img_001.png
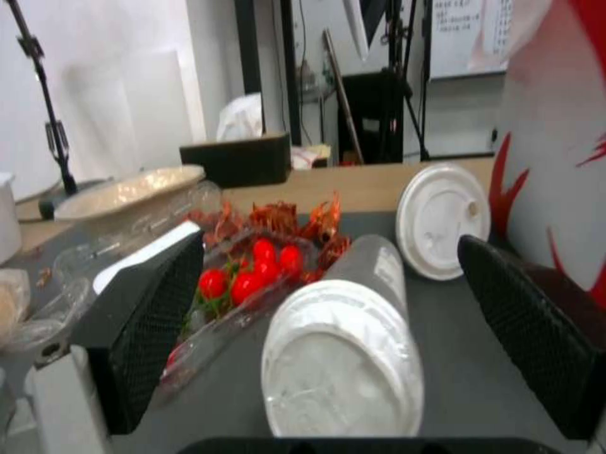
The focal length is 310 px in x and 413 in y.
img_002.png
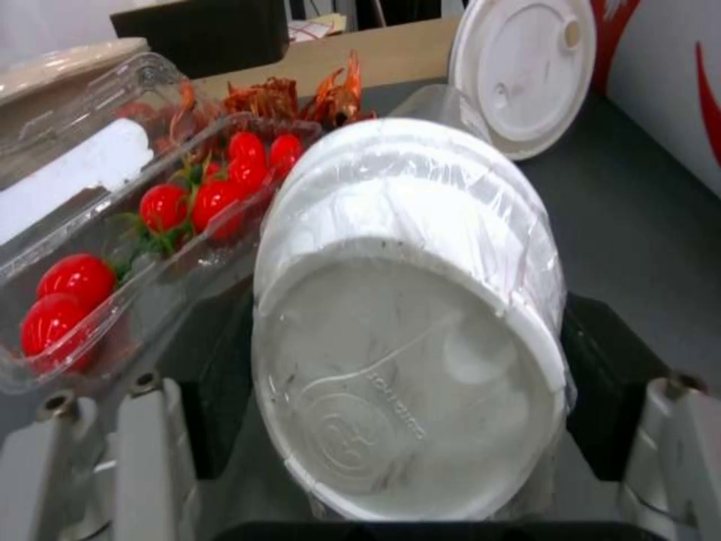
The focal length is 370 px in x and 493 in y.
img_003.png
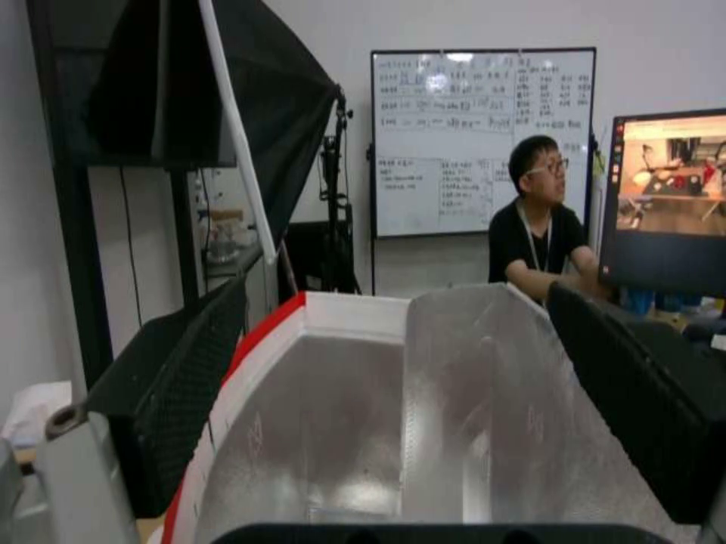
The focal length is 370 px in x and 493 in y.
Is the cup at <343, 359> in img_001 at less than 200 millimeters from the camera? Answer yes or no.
Yes.
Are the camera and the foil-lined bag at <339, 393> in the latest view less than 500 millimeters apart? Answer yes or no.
Yes.
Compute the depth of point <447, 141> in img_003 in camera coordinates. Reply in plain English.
From the lens, point <447, 141> in img_003 is about 2403 millimeters away.
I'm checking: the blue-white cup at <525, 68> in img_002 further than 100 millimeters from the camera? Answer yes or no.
Yes.
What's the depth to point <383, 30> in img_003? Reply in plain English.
Point <383, 30> in img_003 lies at roughly 2431 millimeters from the camera.
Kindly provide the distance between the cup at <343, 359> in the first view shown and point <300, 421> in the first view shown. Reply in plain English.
The distance separating the cup at <343, 359> in the first view shown and point <300, 421> in the first view shown is roughly 38 millimeters.
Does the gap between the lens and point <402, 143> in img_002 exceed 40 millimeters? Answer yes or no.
Yes.
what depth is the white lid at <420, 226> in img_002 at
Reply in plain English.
From where the picture was taken, the white lid at <420, 226> in img_002 is about 80 millimeters away.
